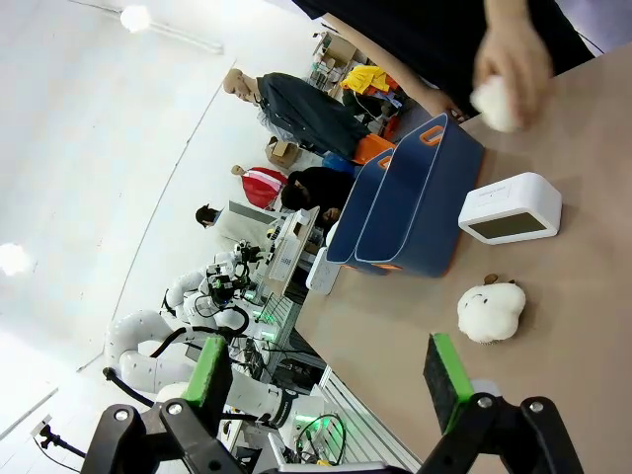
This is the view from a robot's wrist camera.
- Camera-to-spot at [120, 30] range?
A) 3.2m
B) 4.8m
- A
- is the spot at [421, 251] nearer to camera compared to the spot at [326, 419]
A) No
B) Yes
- B
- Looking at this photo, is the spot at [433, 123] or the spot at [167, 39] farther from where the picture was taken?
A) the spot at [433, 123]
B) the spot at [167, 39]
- B
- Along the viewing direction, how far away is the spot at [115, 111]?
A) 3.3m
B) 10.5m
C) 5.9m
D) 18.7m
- A
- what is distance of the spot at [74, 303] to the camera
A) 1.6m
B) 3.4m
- B
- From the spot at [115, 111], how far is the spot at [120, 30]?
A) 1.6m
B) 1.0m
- B
